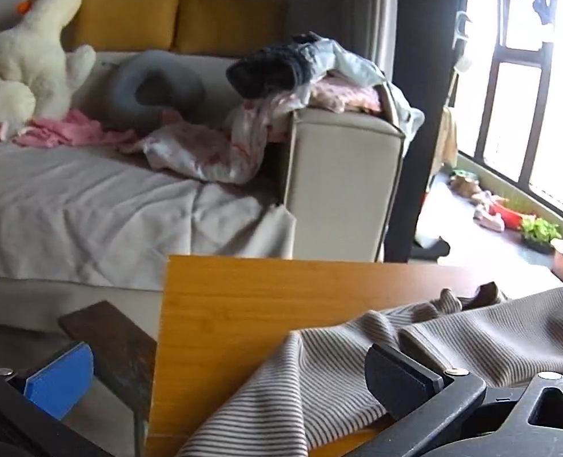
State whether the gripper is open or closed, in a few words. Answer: it is open
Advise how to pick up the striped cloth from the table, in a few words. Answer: pinch a raised fold and lift
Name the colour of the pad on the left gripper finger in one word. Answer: blue
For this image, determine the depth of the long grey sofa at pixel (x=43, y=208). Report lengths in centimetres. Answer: Estimated at 80.7cm.
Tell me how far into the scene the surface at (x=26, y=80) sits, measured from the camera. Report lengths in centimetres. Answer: About 112.2cm from the camera.
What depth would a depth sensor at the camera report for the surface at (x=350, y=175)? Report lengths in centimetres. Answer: It's roughly 87.0cm from the lens.
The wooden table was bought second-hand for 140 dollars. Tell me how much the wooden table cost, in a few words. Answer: 140 dollars
